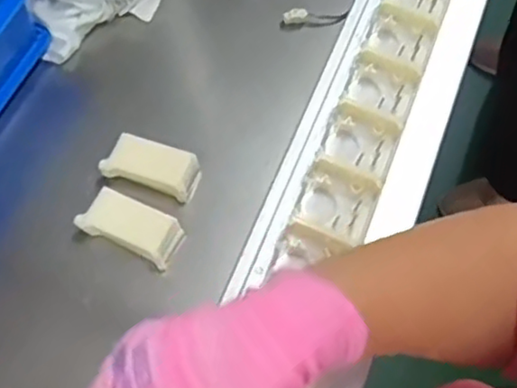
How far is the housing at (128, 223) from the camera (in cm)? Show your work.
Edges: (90, 204), (176, 248)
Physical span ≈ 8.3 cm
Span in pixels = √((176 − 90)² + (248 − 204)²) = 97 px
Focal length ≈ 680 px
Distance from the camera = focal length × physical span ÷ span in pixels = 680 × 8.3 ÷ 97 = 58.2 cm
